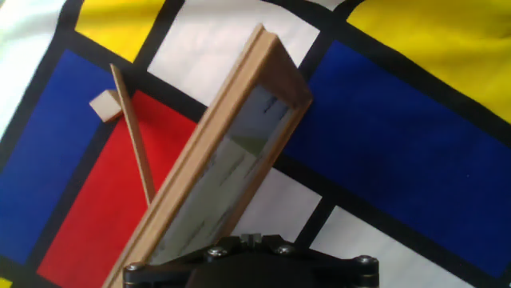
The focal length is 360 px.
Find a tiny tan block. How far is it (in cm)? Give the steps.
Pixel: (105, 104)
Edge pixels: (100, 94), (116, 116)
Size in pixels = √((116 - 100)² + (116 - 94)²) = 27 px
Actual size ≈ 3.3 cm
Distance from the camera = focal length · actual size / size in pixels = 360 · 3.3 / 27 = 44.0 cm
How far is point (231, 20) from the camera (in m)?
0.459
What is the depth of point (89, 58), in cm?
46.6
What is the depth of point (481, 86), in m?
0.470
